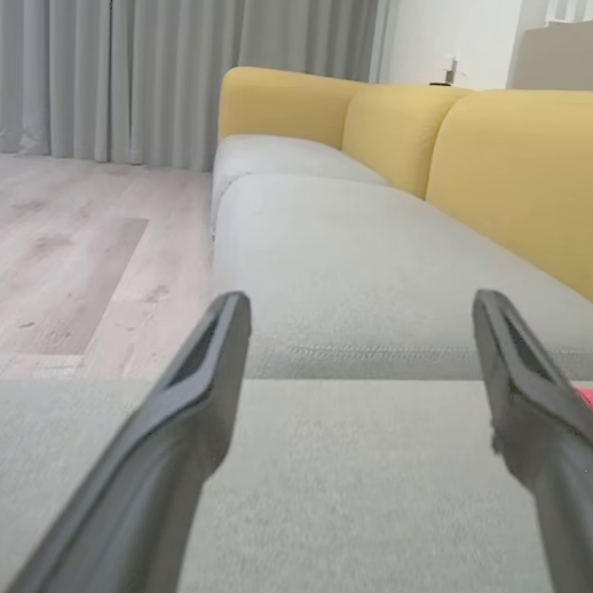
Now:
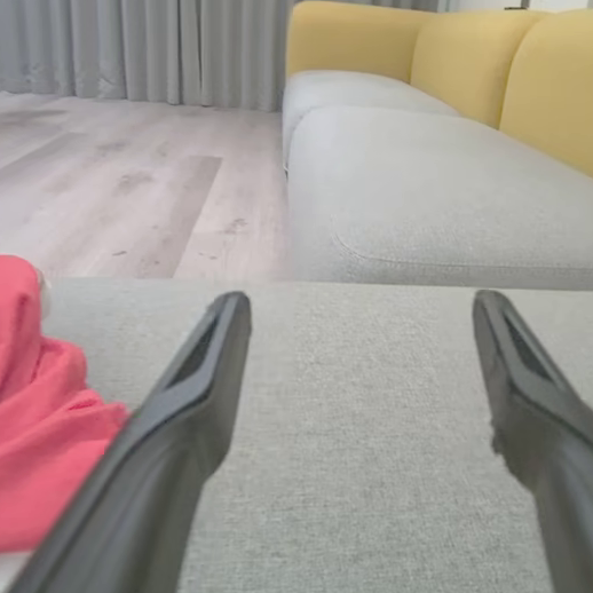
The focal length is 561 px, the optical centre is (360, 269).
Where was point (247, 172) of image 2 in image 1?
[174, 235]
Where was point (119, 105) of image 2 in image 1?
[41, 162]
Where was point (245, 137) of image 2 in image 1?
[174, 198]
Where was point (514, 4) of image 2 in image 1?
[439, 79]
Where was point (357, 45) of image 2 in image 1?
[290, 111]
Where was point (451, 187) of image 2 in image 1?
[373, 266]
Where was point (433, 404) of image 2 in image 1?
[333, 541]
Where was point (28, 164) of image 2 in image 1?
out of view
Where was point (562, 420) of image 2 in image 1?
on the gripper
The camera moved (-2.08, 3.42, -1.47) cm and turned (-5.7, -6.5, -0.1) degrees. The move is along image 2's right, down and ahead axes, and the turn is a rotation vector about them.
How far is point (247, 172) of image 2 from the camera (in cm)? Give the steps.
Same point in image 1: (174, 235)
Lens distortion: small
Without the rotation = (174, 235) rotated by (5.7, 6.5, 0.1) degrees = (241, 180)
Shift in y = 180 - 172 = 8 px, too small to triangulate
Depth by eye ≈ 217.3 cm
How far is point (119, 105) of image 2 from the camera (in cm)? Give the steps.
Same point in image 1: (41, 162)
Lens distortion: small
Without the rotation = (41, 162) rotated by (5.7, 6.5, 0.1) degrees = (114, 110)
Shift in x = 114 - 119 = -5 px, too small to triangulate
Depth by eye ≈ 327.1 cm
